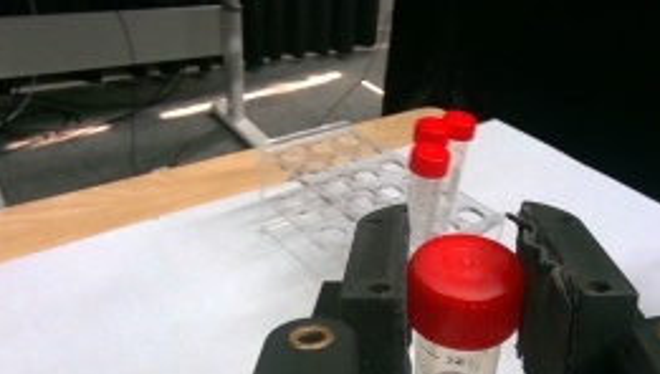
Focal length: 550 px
Are the camera and the surface at (615, 203) separated by more than 34 cm?
yes
Which sits in front relative to the camera, the surface at (211, 213) or the surface at (436, 49)?
the surface at (211, 213)
Estimate how far the surface at (418, 312) lies from the surface at (211, 213) in the physical scene. Measure in centimeters. No need to be exact.
37 cm
Of the surface at (84, 92) and the surface at (418, 312), which is a longer way from the camera?
the surface at (84, 92)
